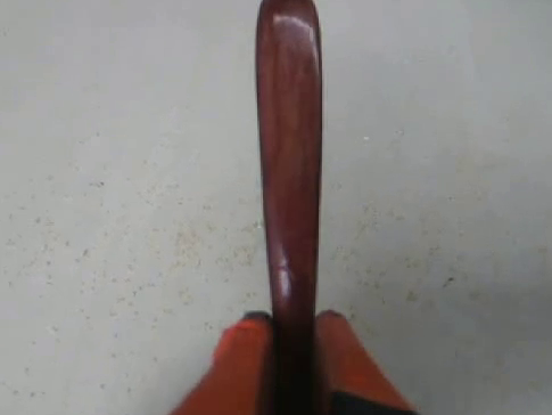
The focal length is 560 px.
proximity winner the spot at pixel [351, 46] vs the spot at pixel [49, 238]:
spot at pixel [49, 238]
the spot at pixel [427, 287] rearward offset from the spot at pixel [199, 384] (cm):
17
3D dist the spot at pixel [504, 155] to the spot at pixel [427, 287] (cm):
10
